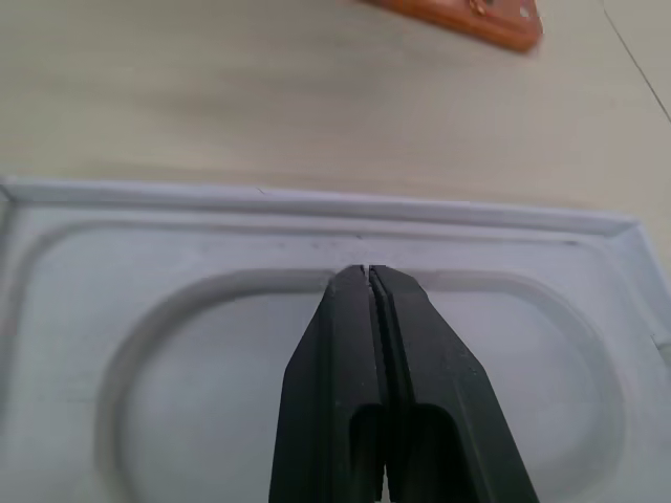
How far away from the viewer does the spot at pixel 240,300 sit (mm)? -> 98
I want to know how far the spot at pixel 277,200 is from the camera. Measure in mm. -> 105
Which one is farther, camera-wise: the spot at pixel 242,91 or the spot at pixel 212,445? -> spot at pixel 242,91
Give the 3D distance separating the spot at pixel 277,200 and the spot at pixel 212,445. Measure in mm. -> 58
